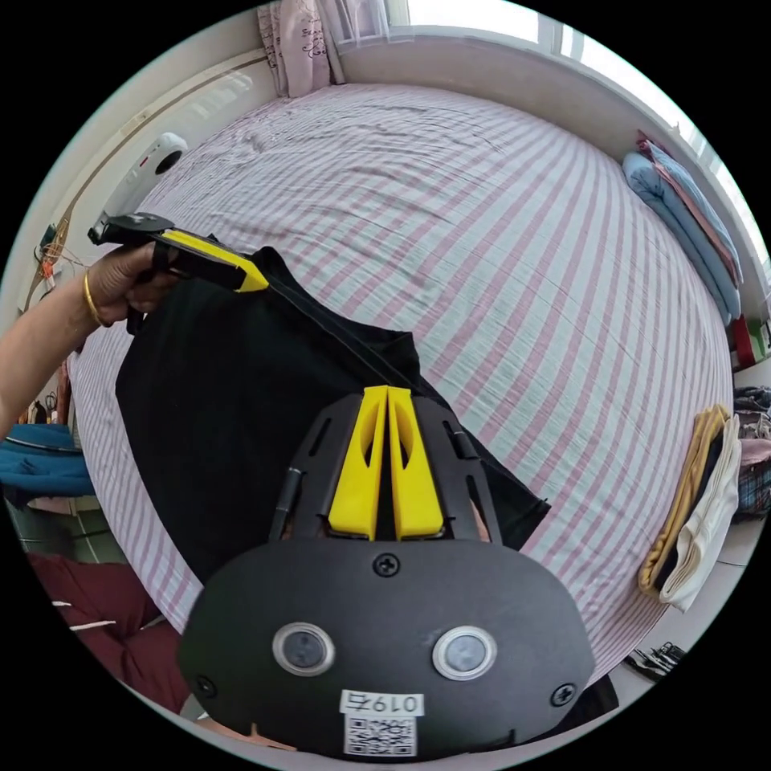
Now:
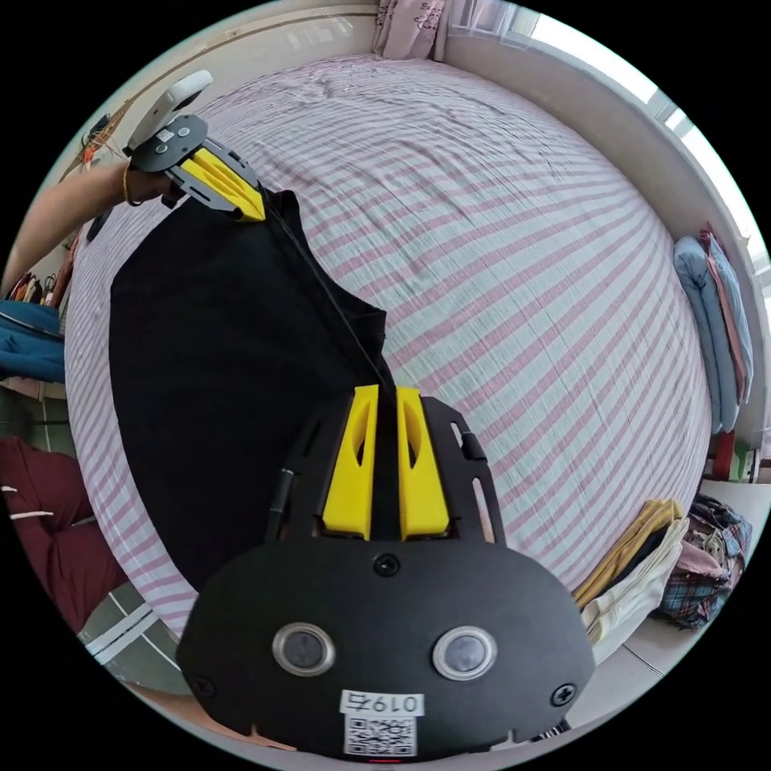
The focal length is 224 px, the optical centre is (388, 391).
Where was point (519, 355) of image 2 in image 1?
[542, 328]
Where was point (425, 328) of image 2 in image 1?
[451, 335]
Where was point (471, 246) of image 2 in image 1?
[459, 244]
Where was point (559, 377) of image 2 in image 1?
[583, 334]
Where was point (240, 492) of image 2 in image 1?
hidden
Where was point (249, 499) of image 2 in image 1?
hidden
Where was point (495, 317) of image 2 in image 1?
[508, 301]
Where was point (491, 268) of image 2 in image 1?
[485, 258]
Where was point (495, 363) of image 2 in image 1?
[525, 344]
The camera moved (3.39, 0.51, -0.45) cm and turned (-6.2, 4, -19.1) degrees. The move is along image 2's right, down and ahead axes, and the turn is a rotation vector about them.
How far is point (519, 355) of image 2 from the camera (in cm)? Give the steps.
Same point in image 1: (542, 328)
Lens distortion: too large to triangulate
Depth by eye ≈ 24.5 cm
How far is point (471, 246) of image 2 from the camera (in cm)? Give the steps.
Same point in image 1: (459, 244)
Lens distortion: too large to triangulate
Depth by eye ≈ 25.3 cm
